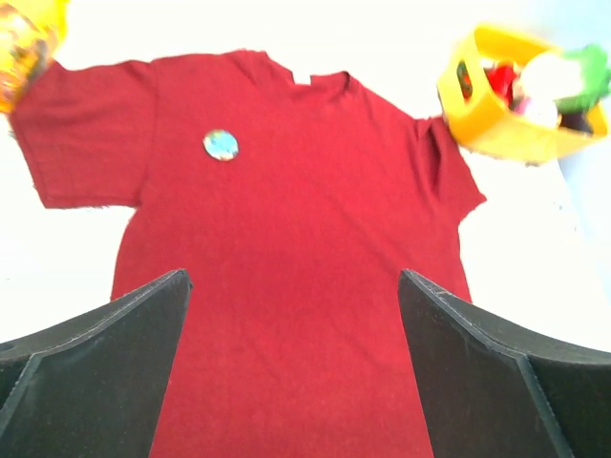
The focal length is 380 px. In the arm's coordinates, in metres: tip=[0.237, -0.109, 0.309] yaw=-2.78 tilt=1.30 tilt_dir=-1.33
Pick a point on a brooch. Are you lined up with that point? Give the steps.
Brooch: pixel (221, 145)
Spot straight below the gripper: (196, 350)
Gap right in the image ≈ 0.001 m
Gap up in the image ≈ 0.260 m
Image right, in the arm's axes = (cos(yaw), sin(yaw)) = (cos(-2.78), sin(-2.78)) = (-0.935, -0.354)
Image up, in the arm's axes = (-sin(yaw), cos(yaw)) = (0.354, -0.935)
Move = gap right · image right + gap up · image up = 0.001 · (-0.935, -0.354) + 0.260 · (0.354, -0.935) = (0.091, -0.243) m
Target = tip + move = (0.237, -0.109) + (0.091, -0.243) = (0.328, -0.352) m
Length of the move = √(0.091² + (-0.243)²) = 0.259 m
Lined up (within 0.02 m)? 0.259 ≥ 0.02, so no
